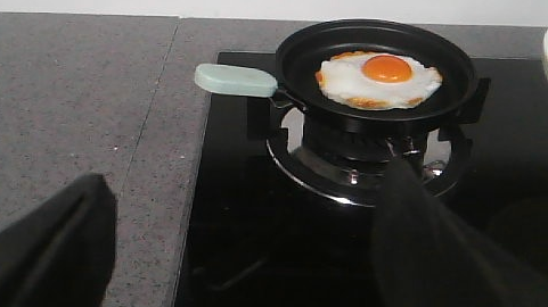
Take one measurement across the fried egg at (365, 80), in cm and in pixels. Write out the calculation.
Actual span: about 10.4 cm
Edge pixels: (317, 80), (441, 80)
Span in pixels = 441 - 317 = 124 px
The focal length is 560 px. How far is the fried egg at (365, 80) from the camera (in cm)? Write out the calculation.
Distance from the camera = focal length * actual span / span in pixels = 560 * 10.4 / 124 = 47.0 cm
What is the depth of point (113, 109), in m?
0.565
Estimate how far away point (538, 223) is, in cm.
43.2
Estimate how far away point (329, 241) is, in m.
0.415
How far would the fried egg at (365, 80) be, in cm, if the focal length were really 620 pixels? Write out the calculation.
Distance from the camera = focal length * actual span / span in pixels = 620 * 10.4 / 124 = 52.0 cm
